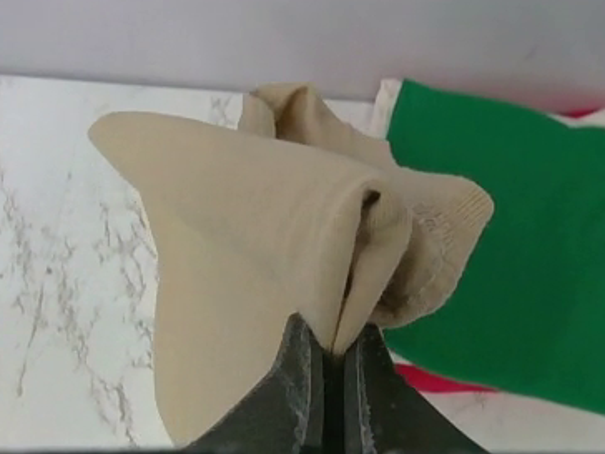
The camera sees the folded green t-shirt near 565,258 at a depth of 41.8 cm.
The camera sees the point at 98,251 at a depth of 52.5 cm.
The camera sees the point at 427,235 at a depth of 15.0 cm.
